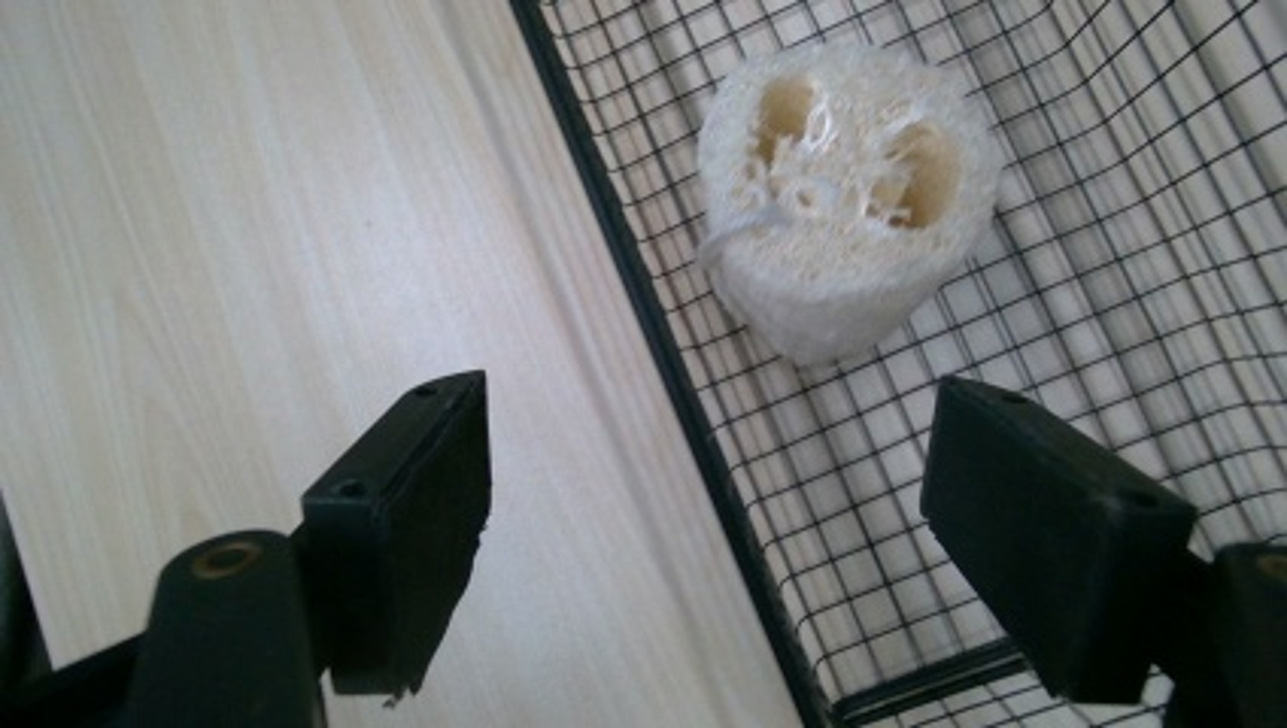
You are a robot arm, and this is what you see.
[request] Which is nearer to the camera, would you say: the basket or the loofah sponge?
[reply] I'd say the loofah sponge.
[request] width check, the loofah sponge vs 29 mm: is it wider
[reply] Yes
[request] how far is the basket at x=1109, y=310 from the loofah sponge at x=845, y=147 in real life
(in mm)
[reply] Estimated: 123 mm.
